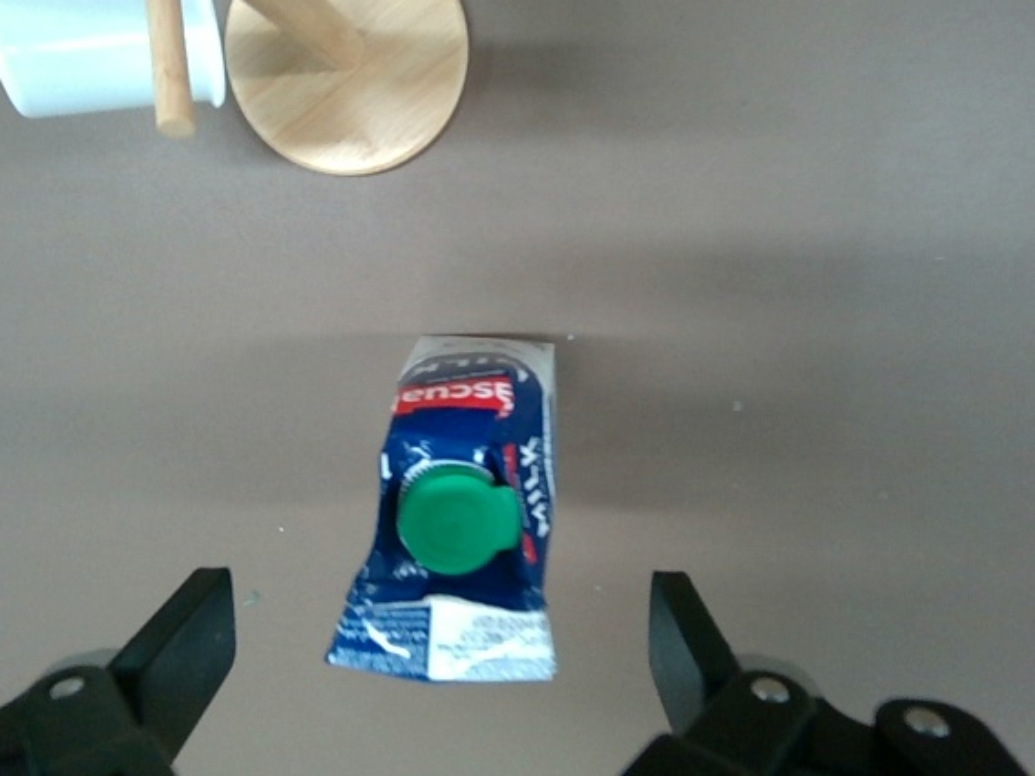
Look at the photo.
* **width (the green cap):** 36 mm
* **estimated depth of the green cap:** 206 mm
